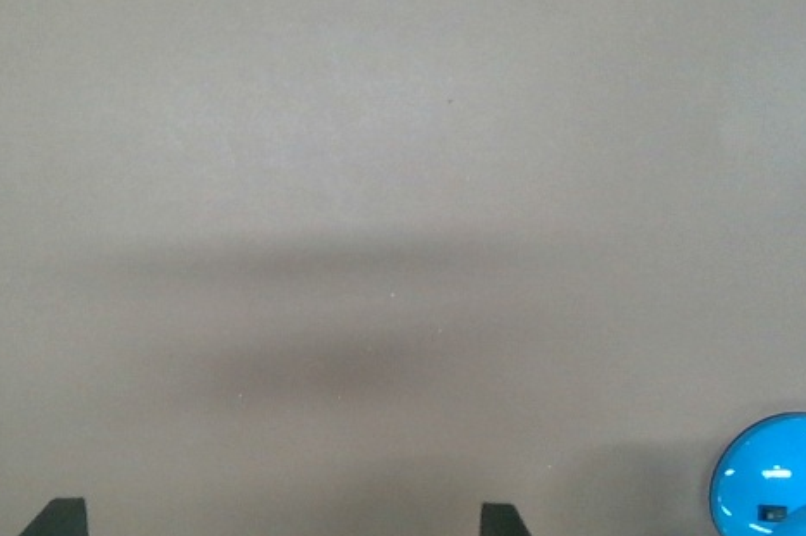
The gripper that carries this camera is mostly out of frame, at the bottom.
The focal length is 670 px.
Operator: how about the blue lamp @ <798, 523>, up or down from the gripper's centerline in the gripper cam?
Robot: down
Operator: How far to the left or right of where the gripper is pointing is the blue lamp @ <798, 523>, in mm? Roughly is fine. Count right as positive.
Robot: +267
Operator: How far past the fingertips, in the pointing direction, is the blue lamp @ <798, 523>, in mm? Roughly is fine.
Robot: 188
